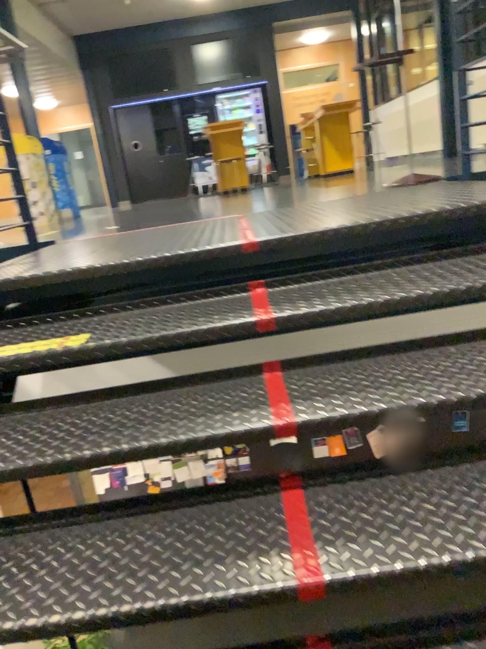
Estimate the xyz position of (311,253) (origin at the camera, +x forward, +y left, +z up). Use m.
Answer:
(1.83, -0.24, 0.22)

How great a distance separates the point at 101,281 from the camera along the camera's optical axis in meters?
1.80

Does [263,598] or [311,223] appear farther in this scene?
[311,223]

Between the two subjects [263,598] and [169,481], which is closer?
[263,598]

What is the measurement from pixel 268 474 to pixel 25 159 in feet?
7.38

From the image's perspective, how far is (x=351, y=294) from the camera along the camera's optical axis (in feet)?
5.07

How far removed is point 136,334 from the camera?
1.50 meters

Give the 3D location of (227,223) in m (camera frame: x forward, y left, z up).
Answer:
(2.43, 0.06, 0.42)

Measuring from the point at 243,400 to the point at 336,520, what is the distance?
37 centimetres

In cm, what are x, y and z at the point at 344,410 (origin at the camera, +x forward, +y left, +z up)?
(123, -23, -21)

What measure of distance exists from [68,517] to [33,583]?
201mm

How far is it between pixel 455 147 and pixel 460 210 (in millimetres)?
1230

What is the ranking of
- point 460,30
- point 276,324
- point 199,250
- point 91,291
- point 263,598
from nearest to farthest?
point 263,598
point 276,324
point 199,250
point 91,291
point 460,30

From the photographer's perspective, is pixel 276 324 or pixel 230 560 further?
pixel 276 324

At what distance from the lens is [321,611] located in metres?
0.98

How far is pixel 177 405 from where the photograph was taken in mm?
1396

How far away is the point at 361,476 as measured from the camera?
1.25m

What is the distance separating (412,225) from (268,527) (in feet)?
3.62

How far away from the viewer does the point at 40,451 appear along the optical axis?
128cm

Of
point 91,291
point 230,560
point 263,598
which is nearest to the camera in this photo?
point 263,598

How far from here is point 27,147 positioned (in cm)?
280

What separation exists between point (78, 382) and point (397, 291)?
58.9 inches

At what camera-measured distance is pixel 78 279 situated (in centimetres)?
177
